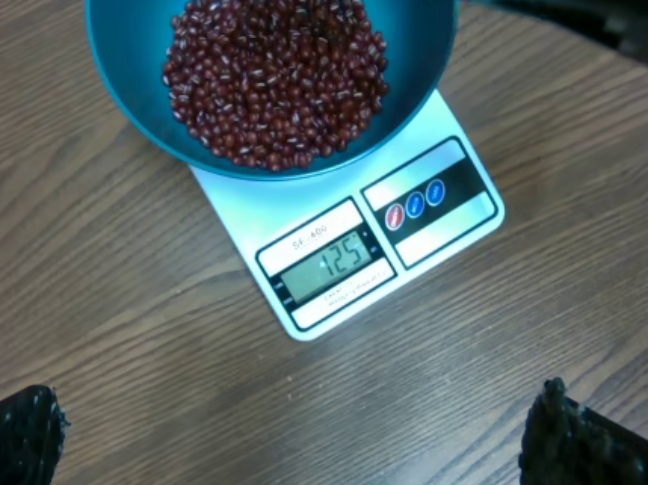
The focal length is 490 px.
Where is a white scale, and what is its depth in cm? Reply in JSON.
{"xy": [345, 231], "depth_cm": 29.2}
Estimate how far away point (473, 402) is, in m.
0.302
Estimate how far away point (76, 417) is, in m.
0.302
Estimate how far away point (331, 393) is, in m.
0.303
